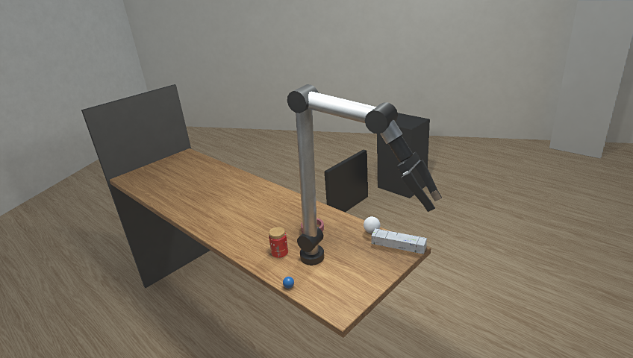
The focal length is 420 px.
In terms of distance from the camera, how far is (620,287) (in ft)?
7.768

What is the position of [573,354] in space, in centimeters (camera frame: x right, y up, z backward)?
(123.8, -84.6, -201.1)

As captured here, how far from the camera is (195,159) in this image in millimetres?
2485

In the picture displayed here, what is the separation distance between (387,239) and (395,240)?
0.104ft

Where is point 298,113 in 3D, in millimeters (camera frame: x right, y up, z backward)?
(-56, 199, -1271)

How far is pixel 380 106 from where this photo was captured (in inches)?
45.98

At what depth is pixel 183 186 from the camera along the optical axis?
2.185m

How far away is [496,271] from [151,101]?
229.0 centimetres

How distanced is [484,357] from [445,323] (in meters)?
0.261

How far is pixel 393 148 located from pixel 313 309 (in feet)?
1.900

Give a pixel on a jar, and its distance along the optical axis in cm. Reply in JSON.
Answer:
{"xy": [278, 242], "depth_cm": 154.8}

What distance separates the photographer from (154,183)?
224.4cm

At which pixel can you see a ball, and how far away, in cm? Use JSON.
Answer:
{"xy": [371, 224], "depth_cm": 164.0}

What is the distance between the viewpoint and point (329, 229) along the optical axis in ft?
5.670

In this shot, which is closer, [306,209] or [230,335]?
[306,209]

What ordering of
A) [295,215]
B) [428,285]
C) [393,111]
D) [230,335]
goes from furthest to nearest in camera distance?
[428,285] → [230,335] → [295,215] → [393,111]

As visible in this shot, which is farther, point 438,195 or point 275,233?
point 275,233

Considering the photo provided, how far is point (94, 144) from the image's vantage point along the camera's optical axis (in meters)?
2.222

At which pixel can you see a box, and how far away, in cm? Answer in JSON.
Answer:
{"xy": [399, 241], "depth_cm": 155.6}

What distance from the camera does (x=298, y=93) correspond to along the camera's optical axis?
1222 mm
